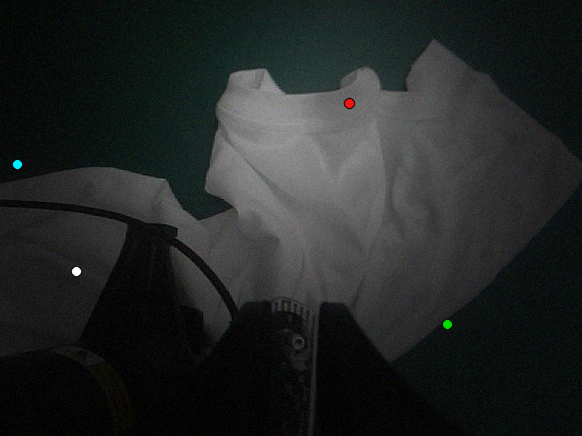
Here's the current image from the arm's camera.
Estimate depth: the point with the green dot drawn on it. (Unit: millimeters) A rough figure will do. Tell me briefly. Roughly 354 millimetres from the viewpoint.
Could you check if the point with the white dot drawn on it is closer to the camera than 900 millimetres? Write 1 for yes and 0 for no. 1
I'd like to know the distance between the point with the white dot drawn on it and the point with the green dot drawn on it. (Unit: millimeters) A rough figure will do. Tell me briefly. Approximately 251 millimetres.
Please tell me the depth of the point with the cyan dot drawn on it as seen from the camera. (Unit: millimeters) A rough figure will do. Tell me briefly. It's 368 millimetres away.
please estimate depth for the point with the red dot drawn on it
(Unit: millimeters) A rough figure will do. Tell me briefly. The point with the red dot drawn on it sits about 369 millimetres away.
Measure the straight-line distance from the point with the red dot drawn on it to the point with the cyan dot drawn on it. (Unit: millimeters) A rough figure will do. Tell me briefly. roughly 236 millimetres
